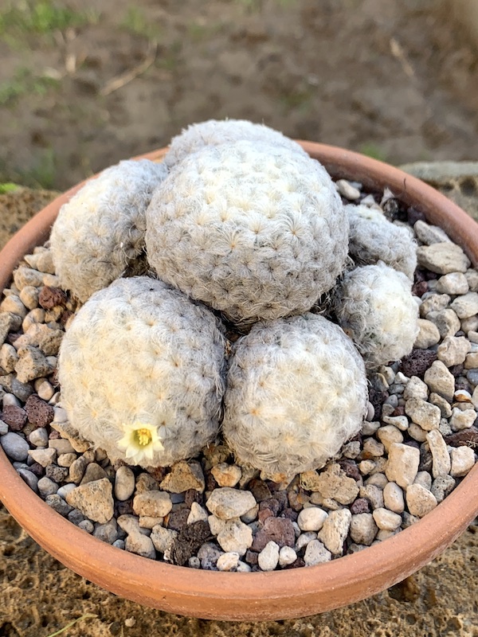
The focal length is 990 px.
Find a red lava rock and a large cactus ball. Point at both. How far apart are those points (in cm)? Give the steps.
Red lava rock: at (275, 533), depth ~ 32.3 cm
Large cactus ball: at (248, 230), depth ~ 29.8 cm
Offset across the image ~ 9.7 cm
Depth offset = 32.3 - 29.8 = 2.5 cm
Distance = sqrt(offset across the image**2 + depth offset**2) = sqrt(9.7**2 + 2.5**2) = 10.0 cm
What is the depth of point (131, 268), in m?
0.347
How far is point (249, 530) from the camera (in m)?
0.324
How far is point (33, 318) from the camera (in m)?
0.377
